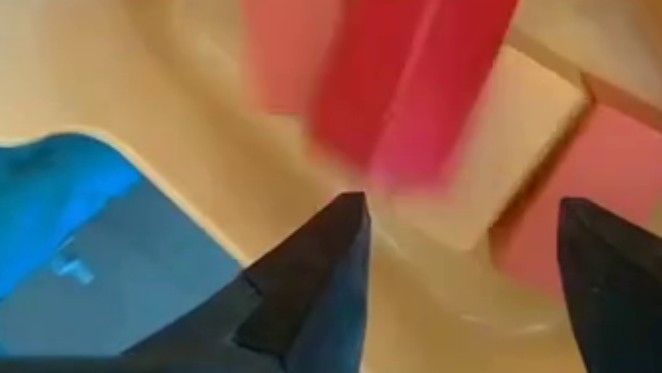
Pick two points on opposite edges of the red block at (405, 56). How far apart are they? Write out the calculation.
True size ≈ 3.7 cm
Edge pixels: (342, 31), (481, 86)
Size in pixels = sqrt((481 - 342)^2 + (86 - 31)^2) = 149 px
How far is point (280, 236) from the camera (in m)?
0.187
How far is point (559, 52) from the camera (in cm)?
19.4
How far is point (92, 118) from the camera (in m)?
0.158
